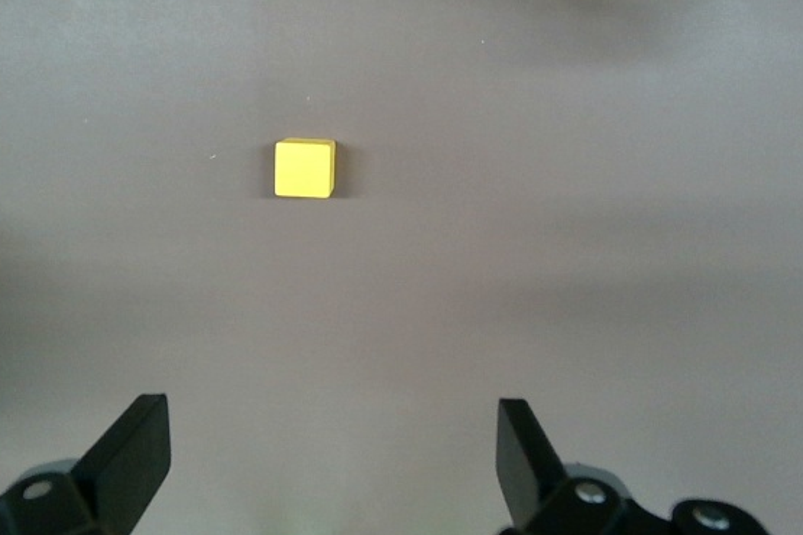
How wide does the block at (304,167) measure (inches)?

Around 2.2 in

